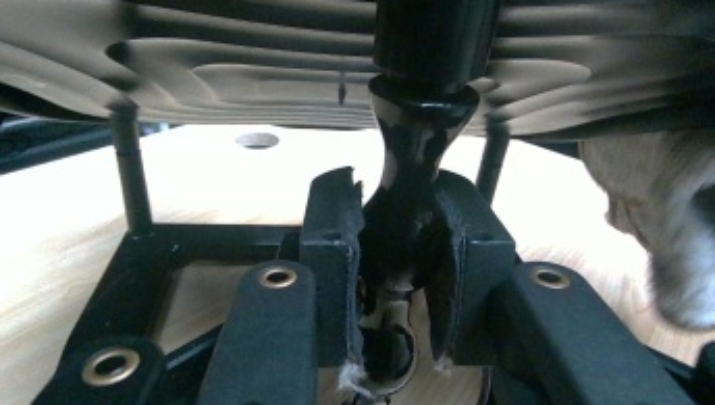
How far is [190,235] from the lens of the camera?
316mm

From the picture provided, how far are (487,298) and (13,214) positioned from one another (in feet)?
1.286

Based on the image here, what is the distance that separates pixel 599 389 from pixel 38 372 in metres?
0.271

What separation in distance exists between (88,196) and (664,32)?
0.410 m

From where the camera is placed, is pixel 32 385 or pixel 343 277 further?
pixel 32 385

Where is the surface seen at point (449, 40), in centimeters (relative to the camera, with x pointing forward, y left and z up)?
(6.1, -1.3, 2.2)

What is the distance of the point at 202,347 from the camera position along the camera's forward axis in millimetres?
68

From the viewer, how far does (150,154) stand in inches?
17.60

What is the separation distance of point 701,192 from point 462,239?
0.143 metres

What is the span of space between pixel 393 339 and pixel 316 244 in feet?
0.107

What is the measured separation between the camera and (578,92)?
0.122m

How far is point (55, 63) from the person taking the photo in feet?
0.326

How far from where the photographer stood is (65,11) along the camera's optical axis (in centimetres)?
7.0

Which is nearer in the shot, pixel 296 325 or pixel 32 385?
pixel 296 325

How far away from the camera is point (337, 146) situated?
0.507 metres

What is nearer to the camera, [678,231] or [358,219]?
[358,219]

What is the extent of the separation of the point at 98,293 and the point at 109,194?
145 mm

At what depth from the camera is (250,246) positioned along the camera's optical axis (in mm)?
315

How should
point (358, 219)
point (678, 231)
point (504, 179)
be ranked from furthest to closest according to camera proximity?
1. point (504, 179)
2. point (678, 231)
3. point (358, 219)

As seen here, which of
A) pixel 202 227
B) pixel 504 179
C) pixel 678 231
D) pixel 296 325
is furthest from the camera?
pixel 504 179

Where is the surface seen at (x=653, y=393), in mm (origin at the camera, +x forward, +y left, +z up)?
(53, -34, -22)

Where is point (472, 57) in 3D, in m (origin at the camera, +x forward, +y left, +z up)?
(0.064, -0.016, 0.021)

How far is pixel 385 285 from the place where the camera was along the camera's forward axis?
0.093 m
